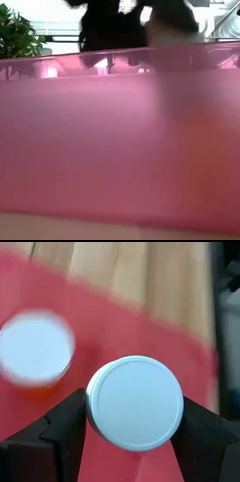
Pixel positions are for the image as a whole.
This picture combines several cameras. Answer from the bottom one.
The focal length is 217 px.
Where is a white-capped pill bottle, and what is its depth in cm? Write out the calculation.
Location: (135, 402)
Edges: (133, 355), (137, 451)
Span in pixels = sqrt((137 - 133)^2 + (451 - 355)^2) = 96 px
Physical span ≈ 3.5 cm
Depth = focal length * physical span / span in pixels = 217 * 3.5 / 96 = 7.9 cm
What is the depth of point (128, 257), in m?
0.268
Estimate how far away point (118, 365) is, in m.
0.080
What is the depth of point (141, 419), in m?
0.077
